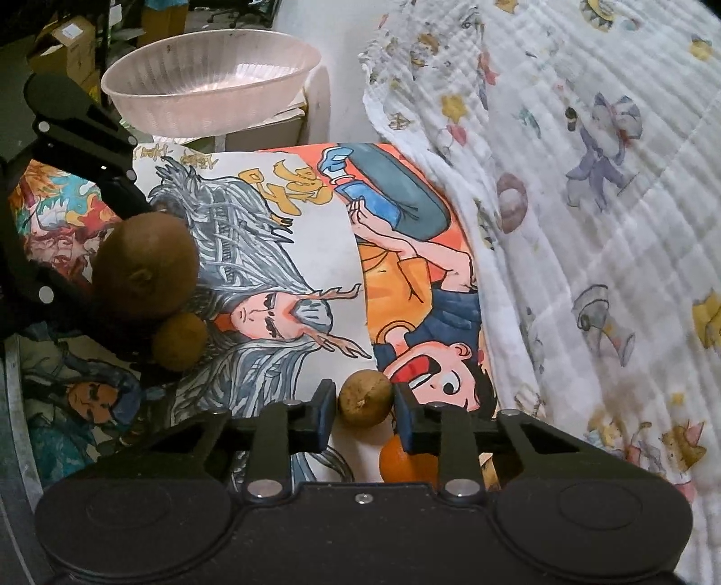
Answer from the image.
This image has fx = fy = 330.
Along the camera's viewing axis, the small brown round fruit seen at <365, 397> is 141 mm out.
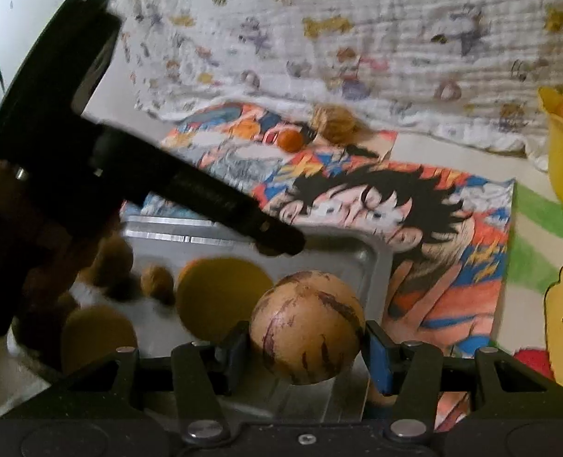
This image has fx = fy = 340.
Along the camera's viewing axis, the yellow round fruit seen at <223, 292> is 197 mm out.
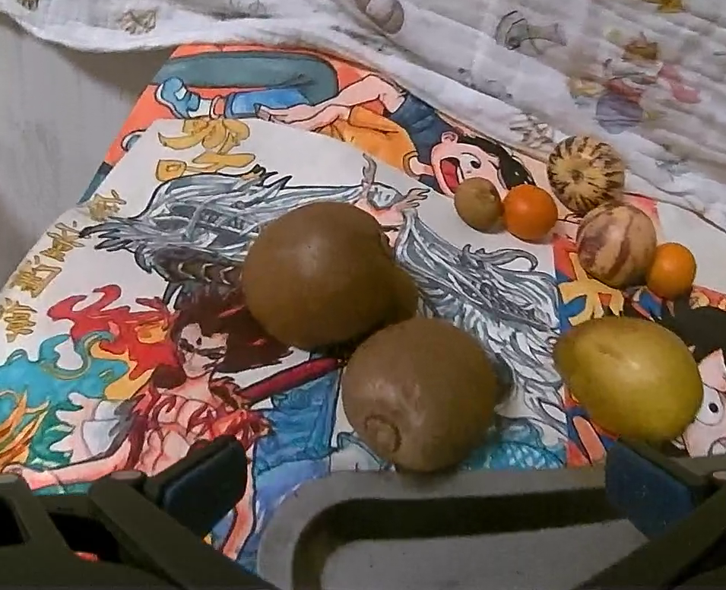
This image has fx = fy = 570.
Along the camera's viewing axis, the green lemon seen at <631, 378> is 219 mm out.
